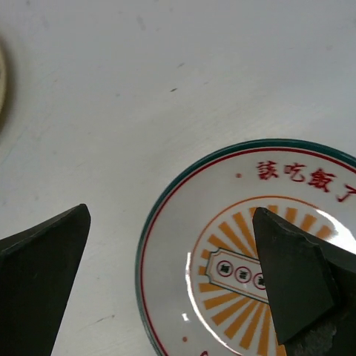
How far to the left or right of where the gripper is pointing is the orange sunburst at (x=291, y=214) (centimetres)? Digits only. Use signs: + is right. 8.4
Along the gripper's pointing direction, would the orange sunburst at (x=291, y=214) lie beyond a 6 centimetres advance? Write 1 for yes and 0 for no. 0
